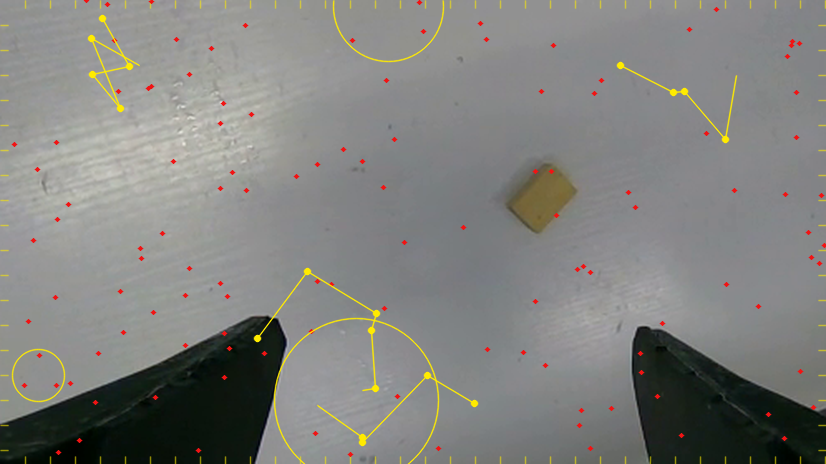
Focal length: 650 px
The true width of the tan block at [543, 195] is 24 millimetres.
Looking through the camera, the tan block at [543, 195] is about 350 millimetres away.
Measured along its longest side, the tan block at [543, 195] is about 33 millimetres.
